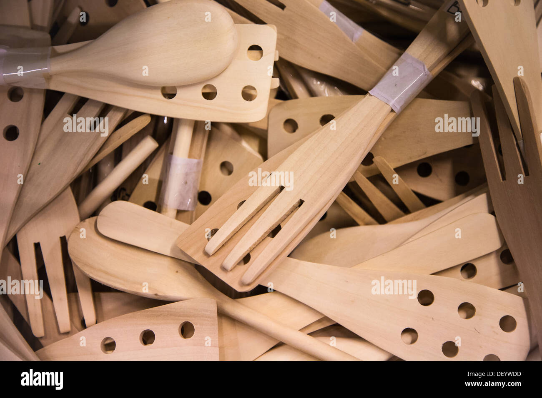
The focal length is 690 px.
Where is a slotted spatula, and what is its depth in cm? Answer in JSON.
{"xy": [347, 282], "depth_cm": 46.9}
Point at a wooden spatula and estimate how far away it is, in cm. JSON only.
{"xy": [344, 278], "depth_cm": 47.0}
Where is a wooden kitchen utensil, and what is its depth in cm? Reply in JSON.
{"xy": [290, 262], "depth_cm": 46.9}
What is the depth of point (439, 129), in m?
0.496
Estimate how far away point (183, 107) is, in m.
0.466
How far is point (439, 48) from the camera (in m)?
0.476
